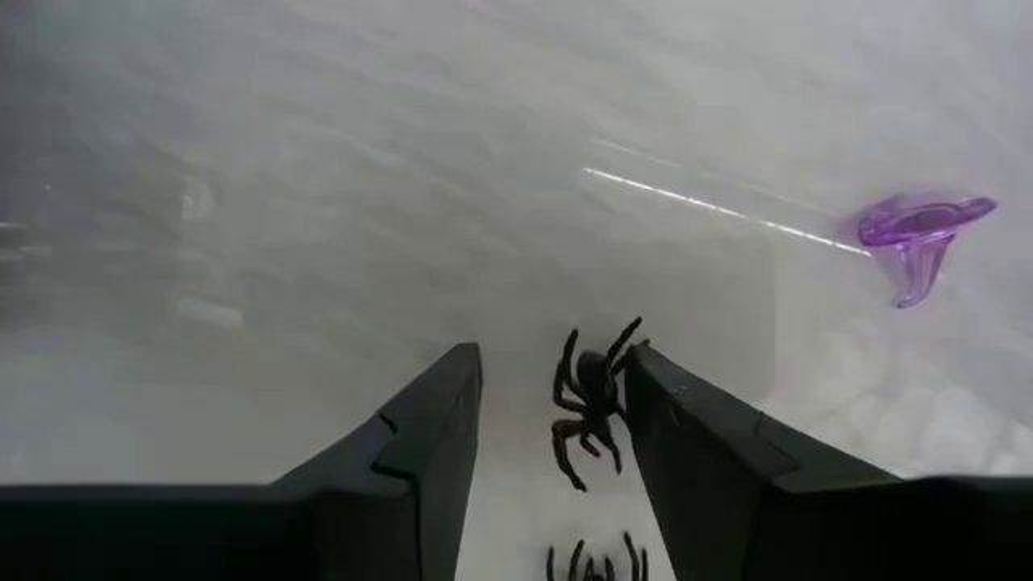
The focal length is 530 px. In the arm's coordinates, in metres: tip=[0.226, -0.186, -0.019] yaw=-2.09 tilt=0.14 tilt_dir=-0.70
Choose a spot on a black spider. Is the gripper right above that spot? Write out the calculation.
Black spider: at (593, 388)
Where the gripper would land: (563, 378)
Offset right in the picture ≈ 0.004 m
Offset up in the picture ≈ 0.002 m
Picture right, in the arm's axes = (cos(yaw), sin(yaw)) = (cos(-2.09), sin(-2.09)) = (-0.496, -0.868)
Picture up, in the arm's axes = (-sin(yaw), cos(yaw)) = (0.868, -0.496)
Move = offset right × picture right + offset up × picture up = 0.004 × (-0.496, -0.868) + 0.002 × (0.868, -0.496) = (0.000, -0.004) m
Goal = tip + move = (0.226, -0.186) + (0.000, -0.004) = (0.226, -0.190) m
Distance to move = √(0.000² + (-0.004)²) = 0.004 m
Lined up (within 0.02 m)? 0.004 < 0.02, so yes
